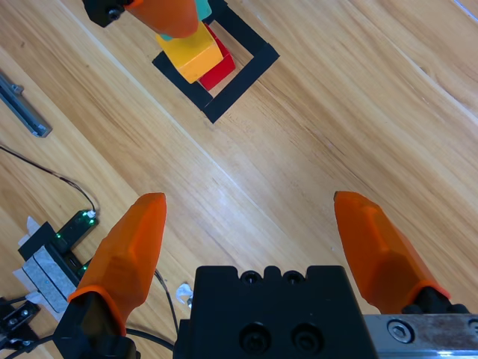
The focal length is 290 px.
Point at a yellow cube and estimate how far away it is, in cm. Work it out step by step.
Position in the image: (195, 54)
Endpoints: (171, 61), (211, 34)
Apparent span = √((211 - 171)² + (61 - 34)²) = 48 px
Physical span ≈ 4.0 cm
Distance from the camera = focal length × physical span / apparent span = 290 × 4.0 / 48 = 24.2 cm
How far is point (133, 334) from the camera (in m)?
0.34
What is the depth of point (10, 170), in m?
0.36
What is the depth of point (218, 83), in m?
0.32
